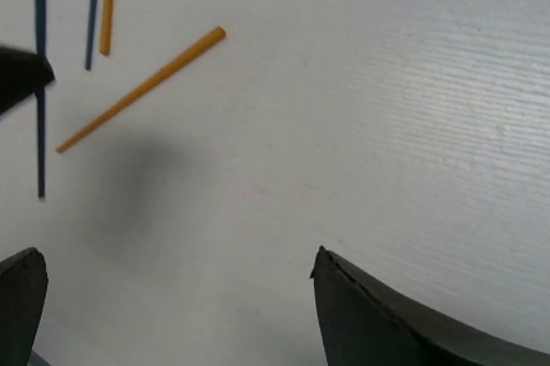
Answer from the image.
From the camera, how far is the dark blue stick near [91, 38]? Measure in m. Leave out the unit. 0.425
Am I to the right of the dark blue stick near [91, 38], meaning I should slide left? Yes
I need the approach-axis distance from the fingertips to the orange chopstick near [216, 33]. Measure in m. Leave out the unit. 0.229
